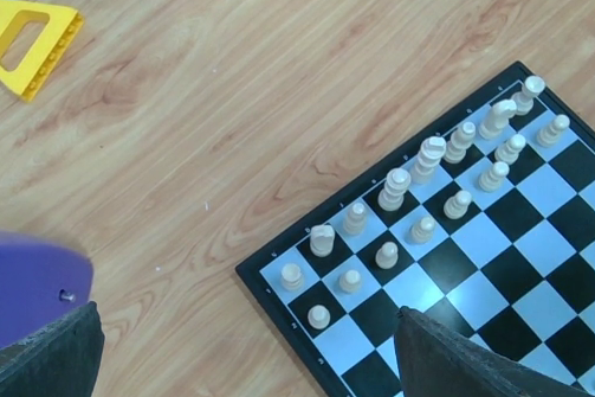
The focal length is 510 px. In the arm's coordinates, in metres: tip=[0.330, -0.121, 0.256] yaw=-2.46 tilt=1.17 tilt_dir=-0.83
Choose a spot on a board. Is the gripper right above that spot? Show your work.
Board: at (562, 275)
Spot straight below the gripper: (295, 370)
Error right in the image ≈ 0.191 m
Error up in the image ≈ 0.064 m
Image right, in the arm's axes = (cos(yaw), sin(yaw)) = (cos(-2.46), sin(-2.46)) = (-0.777, -0.630)
Image up, in the arm's axes = (-sin(yaw), cos(yaw)) = (0.630, -0.777)
Move = error right × image right + error up × image up = 0.191 × (-0.777, -0.630) + 0.064 × (0.630, -0.777) = (-0.108, -0.170) m
Goal = tip + move = (0.330, -0.121) + (-0.108, -0.170) = (0.222, -0.291) m
Length of the move = √((-0.108)² + (-0.170)²) = 0.201 m
Lined up (within 0.02 m)? 0.201 ≥ 0.02, so no
